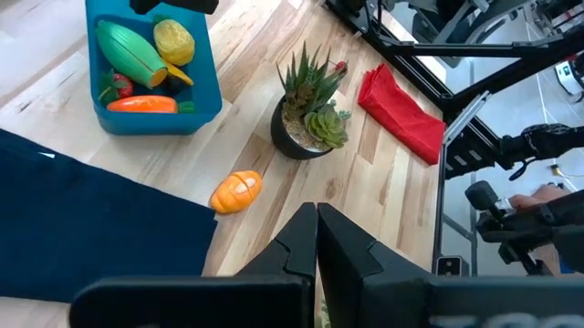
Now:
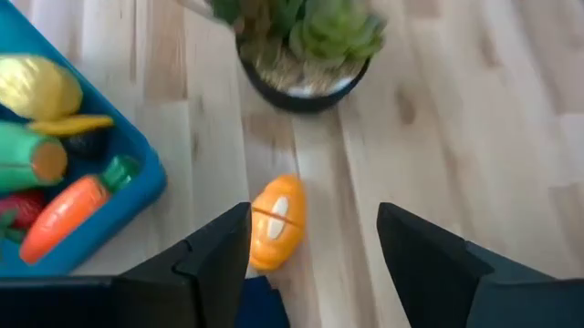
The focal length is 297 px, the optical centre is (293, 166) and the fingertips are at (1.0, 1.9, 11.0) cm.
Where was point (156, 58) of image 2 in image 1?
[230, 75]
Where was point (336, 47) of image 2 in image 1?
[322, 133]
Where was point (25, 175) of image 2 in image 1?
[146, 75]
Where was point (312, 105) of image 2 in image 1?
[292, 150]
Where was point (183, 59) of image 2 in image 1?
[243, 86]
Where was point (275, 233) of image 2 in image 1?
[240, 190]
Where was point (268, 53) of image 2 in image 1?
[292, 114]
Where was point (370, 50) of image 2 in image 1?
[334, 145]
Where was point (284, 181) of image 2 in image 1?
[256, 174]
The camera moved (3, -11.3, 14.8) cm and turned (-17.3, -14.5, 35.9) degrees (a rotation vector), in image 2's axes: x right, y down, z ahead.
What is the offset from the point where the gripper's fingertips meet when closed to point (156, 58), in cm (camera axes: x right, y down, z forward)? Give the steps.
Same point in image 1: (230, 75)
Lens distortion: small
With the camera's turn undone = (230, 75) rotated by (17.3, 14.5, -35.9) degrees = (226, 15)
Parallax in x = 226 - 156 = 70 px
Pixels from centre = 226 - 293 = -67 px
Depth = (focal length * move right - pixels from centre * move ahead) / parallax = (297 * 3 - (-67) * 14.8) / 70 = (891 - (-991.6)) / 70 = 1882.6 / 70 = 26.9 cm
Right of the camera ≈ -12.6 cm
Down from the camera ≈ -9.9 cm
From the fingertips = (right, down, depth) - fingertips = (-12.6, -9.9, 26.9) - (1.0, 1.9, 11.0) = (-13.6, -11.8, 15.9) cm
Between the fingers? no
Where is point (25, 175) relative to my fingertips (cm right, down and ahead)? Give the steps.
Same point in image 1: (146, 75)
Lens distortion: small
With the camera's turn undone = (146, 75) rotated by (17.3, 14.5, -35.9) degrees = (167, 73)
Parallax in x = 167 - 25 = 142 px
Pixels from centre = 167 - 293 = -126 px
Depth = (focal length * move right - pixels from centre * move ahead) / parallax = (297 * 3 - (-126) * 14.8) / 142 = (891 - (-1864.8)) / 142 = 2755.8 / 142 = 19.4 cm
Right of the camera ≈ -17.8 cm
Down from the camera ≈ 0.6 cm
From the fingertips = (right, down, depth) - fingertips = (-17.8, 0.6, 19.4) - (1.0, 1.9, 11.0) = (-18.8, -1.3, 8.4) cm
Between the fingers? no
